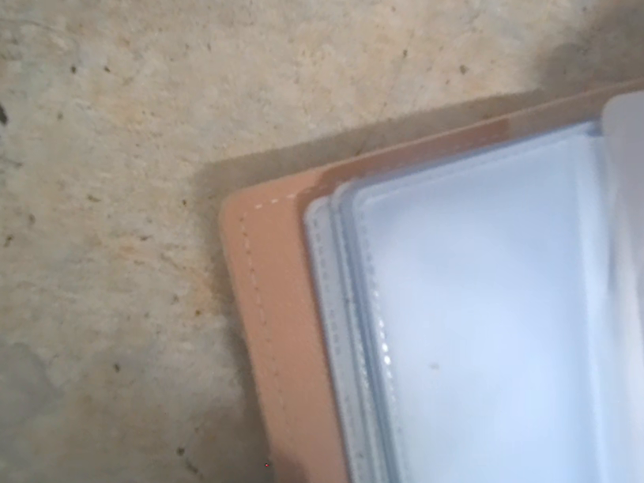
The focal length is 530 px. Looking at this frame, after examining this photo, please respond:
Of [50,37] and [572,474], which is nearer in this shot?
[50,37]

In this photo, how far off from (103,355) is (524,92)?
0.292ft

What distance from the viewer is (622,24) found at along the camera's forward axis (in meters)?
0.11

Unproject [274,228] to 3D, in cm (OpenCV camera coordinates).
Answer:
(-0.9, -0.2, 9.0)

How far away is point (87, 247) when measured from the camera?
8.2cm

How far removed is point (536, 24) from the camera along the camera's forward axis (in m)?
0.10

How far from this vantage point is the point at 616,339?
4.48 inches

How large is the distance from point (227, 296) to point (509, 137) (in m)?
0.06

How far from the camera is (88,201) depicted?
8.1 centimetres

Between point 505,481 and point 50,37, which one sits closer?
point 50,37

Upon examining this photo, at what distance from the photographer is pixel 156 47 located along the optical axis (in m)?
0.08

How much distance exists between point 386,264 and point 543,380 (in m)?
0.04

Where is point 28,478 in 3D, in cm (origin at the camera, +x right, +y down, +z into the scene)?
(-4.7, 3.5, 8.3)

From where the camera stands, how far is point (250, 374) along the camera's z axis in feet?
0.30

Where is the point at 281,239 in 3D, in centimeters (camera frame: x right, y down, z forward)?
(-0.7, 0.0, 9.1)

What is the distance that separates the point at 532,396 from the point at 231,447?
59 mm

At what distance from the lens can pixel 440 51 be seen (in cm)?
9.8

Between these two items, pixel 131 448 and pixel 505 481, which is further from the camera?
pixel 505 481

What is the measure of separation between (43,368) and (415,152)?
7.1 centimetres

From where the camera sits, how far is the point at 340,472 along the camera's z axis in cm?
9.9
